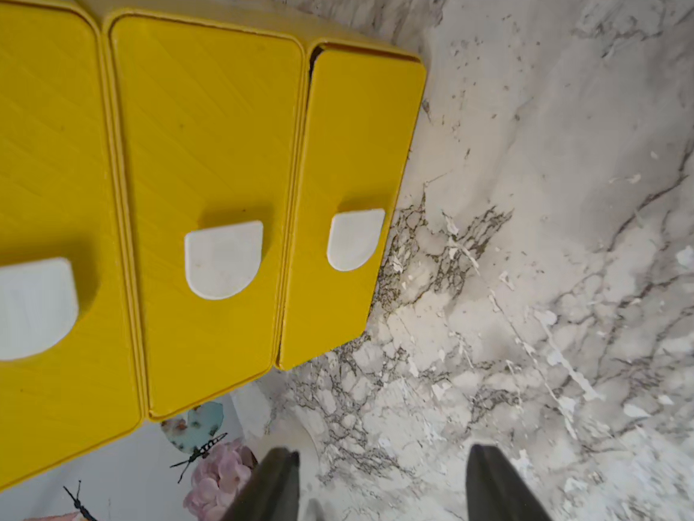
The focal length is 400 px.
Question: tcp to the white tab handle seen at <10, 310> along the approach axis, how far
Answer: 0.048 m

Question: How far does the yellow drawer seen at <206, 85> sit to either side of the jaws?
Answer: left 0.063 m

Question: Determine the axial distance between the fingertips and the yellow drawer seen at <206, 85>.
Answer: 0.097 m

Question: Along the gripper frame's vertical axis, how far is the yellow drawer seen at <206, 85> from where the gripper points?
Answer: up 0.070 m

